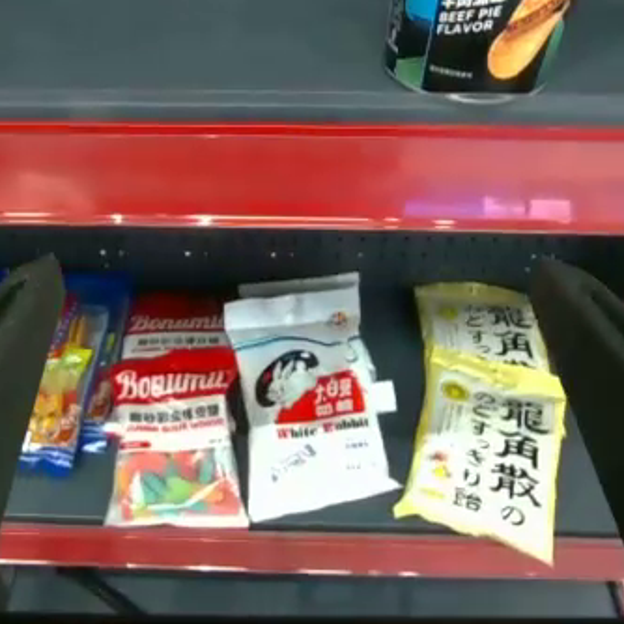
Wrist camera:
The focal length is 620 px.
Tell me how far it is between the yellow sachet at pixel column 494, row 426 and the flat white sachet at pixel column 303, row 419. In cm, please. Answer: The Euclidean distance from the yellow sachet at pixel column 494, row 426 to the flat white sachet at pixel column 303, row 419 measures 18.0 cm.
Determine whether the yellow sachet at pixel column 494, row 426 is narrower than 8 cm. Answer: Nope.
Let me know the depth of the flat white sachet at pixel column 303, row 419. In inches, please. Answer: The z-distance from the camera to the flat white sachet at pixel column 303, row 419 is 22.4 in.
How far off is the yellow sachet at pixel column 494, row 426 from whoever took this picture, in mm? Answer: Looking through the camera, the yellow sachet at pixel column 494, row 426 is about 577 mm away.
